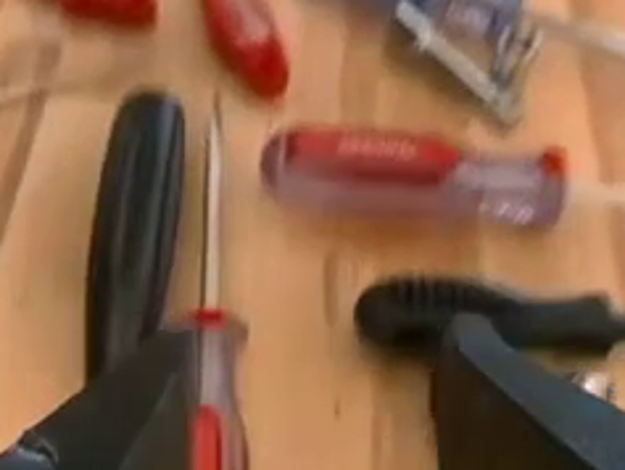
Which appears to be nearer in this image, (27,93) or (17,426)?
(17,426)

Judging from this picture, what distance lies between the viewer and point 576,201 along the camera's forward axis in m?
0.34

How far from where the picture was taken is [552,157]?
0.31 m

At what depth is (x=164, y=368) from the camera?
90 mm

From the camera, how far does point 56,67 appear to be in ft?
1.15

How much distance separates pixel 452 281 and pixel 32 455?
0.730 ft

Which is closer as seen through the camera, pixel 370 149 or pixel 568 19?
pixel 370 149

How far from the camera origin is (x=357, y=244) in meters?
0.31

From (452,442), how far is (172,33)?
0.30m

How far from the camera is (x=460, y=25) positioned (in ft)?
1.24

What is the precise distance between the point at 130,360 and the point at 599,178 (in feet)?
0.94

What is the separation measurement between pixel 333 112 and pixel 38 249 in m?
0.13

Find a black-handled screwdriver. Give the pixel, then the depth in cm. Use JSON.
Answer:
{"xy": [135, 220], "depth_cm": 28.1}

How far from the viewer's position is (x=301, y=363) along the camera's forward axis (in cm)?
28.5

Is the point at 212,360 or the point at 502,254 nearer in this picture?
the point at 212,360

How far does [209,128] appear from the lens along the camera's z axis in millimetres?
337

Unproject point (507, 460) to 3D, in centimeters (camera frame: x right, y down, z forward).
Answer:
(1.8, 2.2, 8.4)

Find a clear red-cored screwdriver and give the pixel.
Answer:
(214, 452)

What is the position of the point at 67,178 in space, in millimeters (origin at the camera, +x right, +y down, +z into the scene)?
(-94, -22, 319)
